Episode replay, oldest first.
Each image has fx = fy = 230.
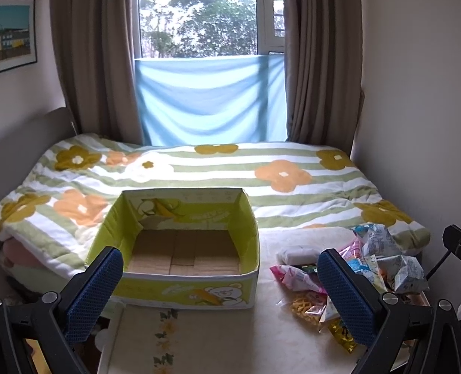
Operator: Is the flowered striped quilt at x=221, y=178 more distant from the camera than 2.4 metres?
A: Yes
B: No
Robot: B
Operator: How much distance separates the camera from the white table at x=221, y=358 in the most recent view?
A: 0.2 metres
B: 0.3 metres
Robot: B
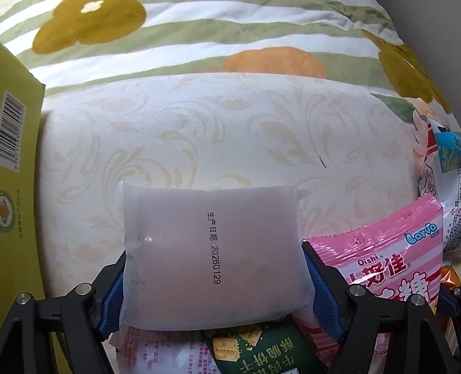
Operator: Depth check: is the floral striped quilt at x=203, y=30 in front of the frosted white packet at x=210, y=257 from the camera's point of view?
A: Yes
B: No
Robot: B
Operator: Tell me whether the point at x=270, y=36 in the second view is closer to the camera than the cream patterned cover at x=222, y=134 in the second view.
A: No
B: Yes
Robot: A
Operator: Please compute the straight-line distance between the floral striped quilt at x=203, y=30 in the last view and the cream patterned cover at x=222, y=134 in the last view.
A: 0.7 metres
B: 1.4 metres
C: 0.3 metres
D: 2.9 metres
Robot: C
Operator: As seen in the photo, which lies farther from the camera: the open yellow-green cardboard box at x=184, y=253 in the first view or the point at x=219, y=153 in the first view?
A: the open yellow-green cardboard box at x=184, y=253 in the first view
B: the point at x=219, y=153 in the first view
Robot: B
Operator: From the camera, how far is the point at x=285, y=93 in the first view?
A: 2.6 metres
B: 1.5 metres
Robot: B
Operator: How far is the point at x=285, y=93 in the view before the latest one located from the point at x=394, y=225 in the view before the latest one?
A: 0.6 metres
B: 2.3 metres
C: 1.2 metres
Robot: C
